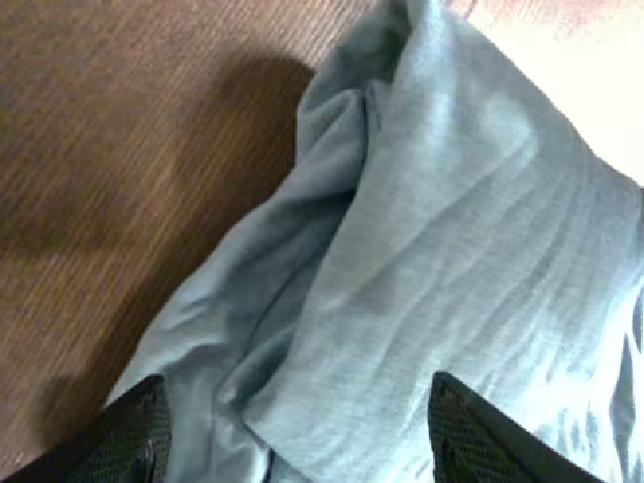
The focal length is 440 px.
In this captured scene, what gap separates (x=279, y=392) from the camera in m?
0.111

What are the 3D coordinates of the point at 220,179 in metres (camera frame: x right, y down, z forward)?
(-0.031, -0.019, 0.132)

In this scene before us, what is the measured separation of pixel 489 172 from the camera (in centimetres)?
12.5

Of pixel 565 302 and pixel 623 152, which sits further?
pixel 623 152

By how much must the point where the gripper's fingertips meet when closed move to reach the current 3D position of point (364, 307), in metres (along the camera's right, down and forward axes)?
(0.016, -0.017, 0.019)

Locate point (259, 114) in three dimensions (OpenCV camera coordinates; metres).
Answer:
(-0.020, -0.040, 0.137)

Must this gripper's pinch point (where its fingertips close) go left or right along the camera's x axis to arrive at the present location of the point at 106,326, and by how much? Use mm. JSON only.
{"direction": "left", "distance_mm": 55}

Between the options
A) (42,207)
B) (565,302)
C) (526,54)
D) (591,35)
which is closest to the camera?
(42,207)

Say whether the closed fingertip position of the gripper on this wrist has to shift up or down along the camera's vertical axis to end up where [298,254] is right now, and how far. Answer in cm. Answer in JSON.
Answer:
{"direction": "up", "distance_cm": 3.0}

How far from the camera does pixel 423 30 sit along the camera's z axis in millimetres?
117

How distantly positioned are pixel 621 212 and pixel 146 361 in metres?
0.157

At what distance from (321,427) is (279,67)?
4.28 inches

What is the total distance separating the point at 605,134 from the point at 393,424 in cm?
19.6

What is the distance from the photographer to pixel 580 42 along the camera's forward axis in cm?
21.3

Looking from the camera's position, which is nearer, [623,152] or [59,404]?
[59,404]

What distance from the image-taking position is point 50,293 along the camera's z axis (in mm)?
112

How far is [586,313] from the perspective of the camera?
142 mm

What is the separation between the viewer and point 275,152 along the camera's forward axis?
141 millimetres

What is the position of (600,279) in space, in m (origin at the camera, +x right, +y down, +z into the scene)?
(0.090, 0.012, 0.144)

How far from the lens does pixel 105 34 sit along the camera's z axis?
0.115 m

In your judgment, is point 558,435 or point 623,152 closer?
point 558,435

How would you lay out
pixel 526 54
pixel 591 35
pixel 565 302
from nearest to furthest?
pixel 565 302 < pixel 526 54 < pixel 591 35

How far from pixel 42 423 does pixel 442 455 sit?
0.335 ft

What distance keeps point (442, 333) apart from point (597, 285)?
0.201 ft

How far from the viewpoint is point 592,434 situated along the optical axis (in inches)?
6.23

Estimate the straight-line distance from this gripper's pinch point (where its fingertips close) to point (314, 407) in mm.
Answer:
19

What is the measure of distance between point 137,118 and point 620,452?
20.2 cm
